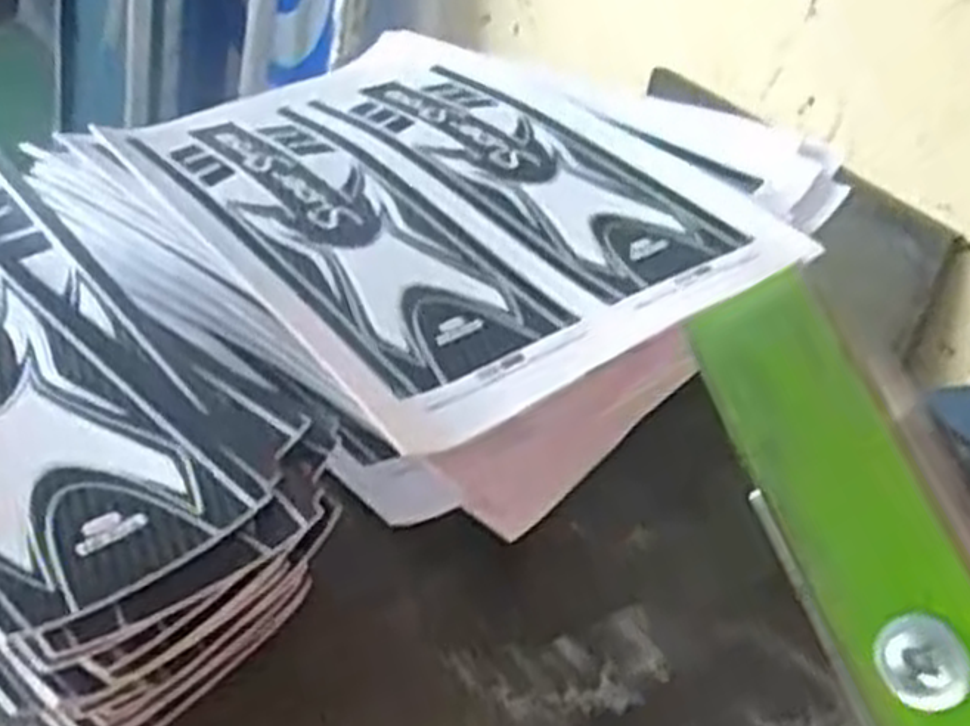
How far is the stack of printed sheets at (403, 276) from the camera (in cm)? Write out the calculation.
Edge pixels: (118, 130), (518, 540)
True size ≈ 30.1 cm
Size in pixels = √((518 − 118)² + (540 − 130)²) = 573 px
Focal length ≈ 1130 px
Depth = focal length × true size ÷ size in pixels = 1130 × 30.1 ÷ 573 = 59.4 cm
